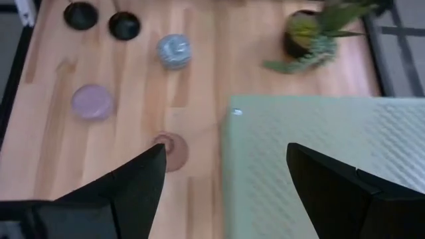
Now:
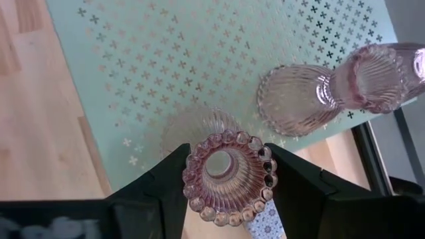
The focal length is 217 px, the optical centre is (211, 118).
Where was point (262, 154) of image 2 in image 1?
moved
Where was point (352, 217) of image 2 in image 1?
on the gripper
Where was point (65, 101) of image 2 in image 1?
[183, 161]
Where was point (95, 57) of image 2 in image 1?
[248, 158]
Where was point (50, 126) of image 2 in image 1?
[167, 177]
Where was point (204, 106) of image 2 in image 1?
hidden
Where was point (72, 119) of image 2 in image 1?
[183, 177]
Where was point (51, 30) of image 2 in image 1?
[190, 110]
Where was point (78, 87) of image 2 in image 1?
[232, 175]
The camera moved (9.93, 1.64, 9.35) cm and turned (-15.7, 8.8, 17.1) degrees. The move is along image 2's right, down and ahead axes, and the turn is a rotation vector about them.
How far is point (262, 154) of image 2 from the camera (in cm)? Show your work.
Match in image 1: it moved, so can't triangulate
Depth by eye: about 8.8 cm
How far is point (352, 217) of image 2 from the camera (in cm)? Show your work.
Match in image 1: it moves with the camera, so can't triangulate
Depth by eye: about 4.9 cm
